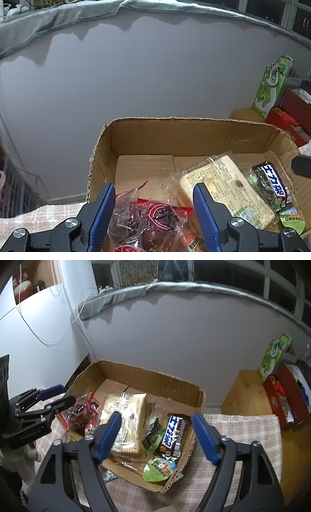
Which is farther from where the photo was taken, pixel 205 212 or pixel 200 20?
pixel 200 20

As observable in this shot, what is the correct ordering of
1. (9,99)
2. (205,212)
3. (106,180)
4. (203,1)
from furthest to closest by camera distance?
(203,1), (9,99), (106,180), (205,212)

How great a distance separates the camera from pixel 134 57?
0.52 metres

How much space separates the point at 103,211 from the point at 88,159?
66.6 centimetres

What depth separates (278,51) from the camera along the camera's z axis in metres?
0.67

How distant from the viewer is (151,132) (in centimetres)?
23.6

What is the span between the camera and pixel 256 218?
15.5 centimetres

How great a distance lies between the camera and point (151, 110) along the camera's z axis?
657 mm

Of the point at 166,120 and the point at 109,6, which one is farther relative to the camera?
the point at 109,6

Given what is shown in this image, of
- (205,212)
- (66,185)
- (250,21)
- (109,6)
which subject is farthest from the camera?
(66,185)

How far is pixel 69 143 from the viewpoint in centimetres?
62.0

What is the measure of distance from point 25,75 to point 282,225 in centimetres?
64.6

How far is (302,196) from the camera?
0.572 ft

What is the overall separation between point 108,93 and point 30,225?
0.45 metres

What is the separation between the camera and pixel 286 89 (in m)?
0.68

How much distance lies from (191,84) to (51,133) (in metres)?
0.52

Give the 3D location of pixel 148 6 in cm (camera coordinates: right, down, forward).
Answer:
(-1.8, -32.7, 42.6)

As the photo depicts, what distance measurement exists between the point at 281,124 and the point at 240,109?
21.8cm

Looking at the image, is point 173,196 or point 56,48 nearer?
point 173,196

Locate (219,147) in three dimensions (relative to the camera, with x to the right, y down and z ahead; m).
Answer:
(0.093, 0.031, 0.258)

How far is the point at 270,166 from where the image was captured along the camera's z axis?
22.2 cm

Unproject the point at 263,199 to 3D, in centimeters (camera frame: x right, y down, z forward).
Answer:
(12.5, 8.2, 17.5)

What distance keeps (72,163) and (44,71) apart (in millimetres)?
397
